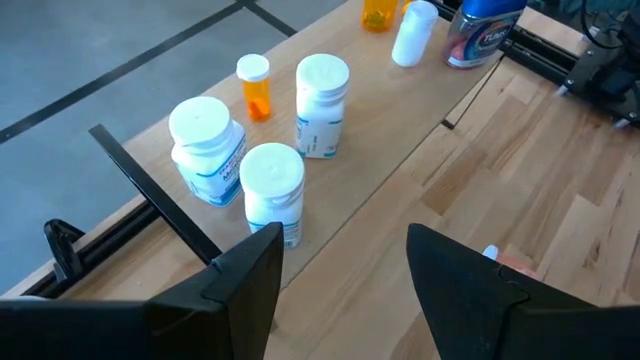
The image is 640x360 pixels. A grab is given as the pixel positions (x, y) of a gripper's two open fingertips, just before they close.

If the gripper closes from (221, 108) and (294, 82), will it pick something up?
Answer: Yes

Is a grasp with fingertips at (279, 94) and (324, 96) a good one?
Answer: No

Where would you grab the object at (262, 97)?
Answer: [[229, 93], [281, 87]]

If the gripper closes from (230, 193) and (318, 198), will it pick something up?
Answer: Yes

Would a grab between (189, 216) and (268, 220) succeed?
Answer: No

